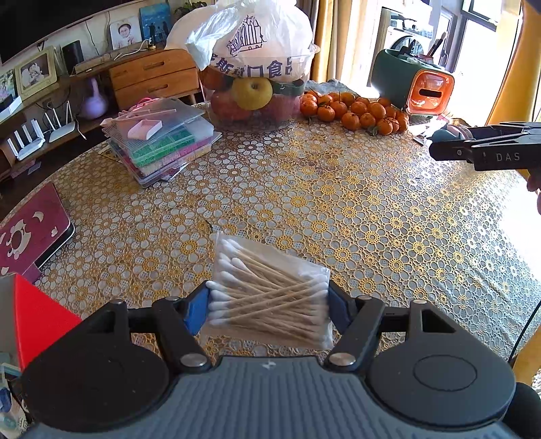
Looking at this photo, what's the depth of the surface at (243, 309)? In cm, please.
13.0 cm.
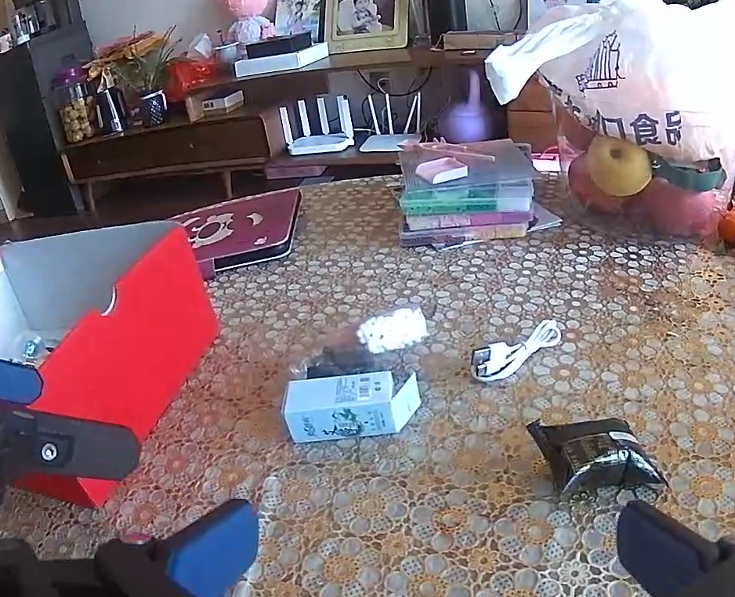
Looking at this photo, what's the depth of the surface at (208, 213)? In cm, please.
73.5 cm.
